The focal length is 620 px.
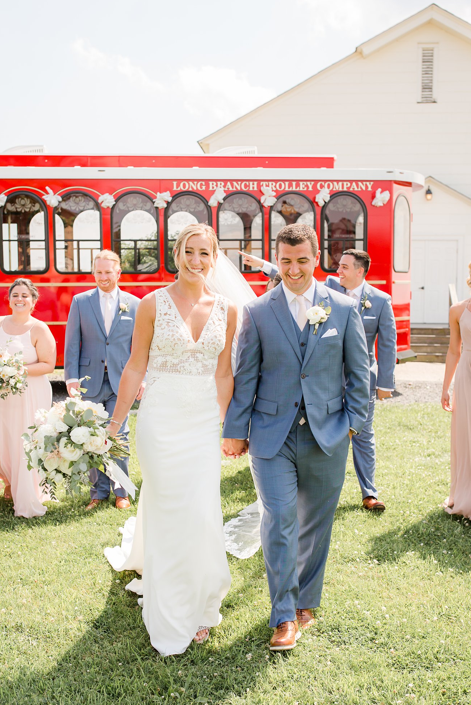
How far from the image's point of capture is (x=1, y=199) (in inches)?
443

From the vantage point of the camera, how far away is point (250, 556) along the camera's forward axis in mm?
4809

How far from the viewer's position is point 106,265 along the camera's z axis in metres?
6.17

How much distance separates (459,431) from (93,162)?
332 inches

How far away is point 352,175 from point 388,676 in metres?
9.89

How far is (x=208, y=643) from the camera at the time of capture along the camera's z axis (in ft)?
12.0

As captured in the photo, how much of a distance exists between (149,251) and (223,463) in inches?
215

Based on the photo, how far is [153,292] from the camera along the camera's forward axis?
3.80 meters

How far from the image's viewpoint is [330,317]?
12.2ft

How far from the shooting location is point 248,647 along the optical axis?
3.62m

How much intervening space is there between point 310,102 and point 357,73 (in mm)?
1742

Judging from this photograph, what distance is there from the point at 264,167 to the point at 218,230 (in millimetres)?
1444

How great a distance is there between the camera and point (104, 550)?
4908mm

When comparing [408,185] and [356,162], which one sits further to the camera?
[356,162]

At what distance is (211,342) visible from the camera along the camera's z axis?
3810 mm

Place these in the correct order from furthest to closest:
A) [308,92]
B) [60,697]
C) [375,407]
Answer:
[308,92], [375,407], [60,697]

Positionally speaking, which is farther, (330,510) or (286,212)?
(286,212)

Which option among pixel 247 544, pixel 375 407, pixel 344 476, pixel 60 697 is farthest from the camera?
pixel 375 407

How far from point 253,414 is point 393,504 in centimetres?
277

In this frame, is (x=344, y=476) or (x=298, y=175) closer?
(x=344, y=476)

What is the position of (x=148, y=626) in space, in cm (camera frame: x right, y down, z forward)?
(-52, 162, 364)

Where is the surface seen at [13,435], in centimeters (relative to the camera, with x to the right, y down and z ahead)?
(-217, 81, 602)

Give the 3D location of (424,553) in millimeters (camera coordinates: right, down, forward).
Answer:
(1488, 1583, 4865)
